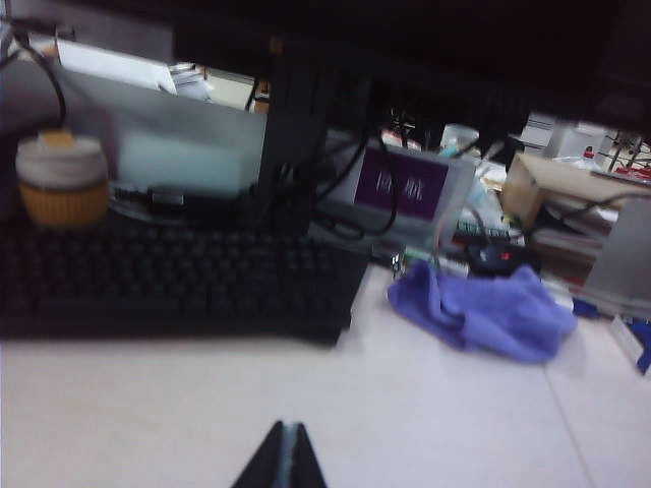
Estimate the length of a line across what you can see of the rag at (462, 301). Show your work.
Actual span ≈ 22.7 cm
Edge pixels: (389, 286), (576, 325)
Span in the image = sqrt((576 - 389)^2 + (325 - 286)^2) = 191 px
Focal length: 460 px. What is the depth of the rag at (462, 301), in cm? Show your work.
Distance from the camera = focal length * actual span / span in the image = 460 * 22.7 / 191 = 54.7 cm
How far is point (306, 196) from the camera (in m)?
0.559
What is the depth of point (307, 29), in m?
0.406
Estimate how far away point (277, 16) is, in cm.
40.8
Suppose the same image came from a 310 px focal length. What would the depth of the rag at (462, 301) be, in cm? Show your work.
Distance from the camera = focal length * actual span / span in the image = 310 * 22.7 / 191 = 36.8 cm
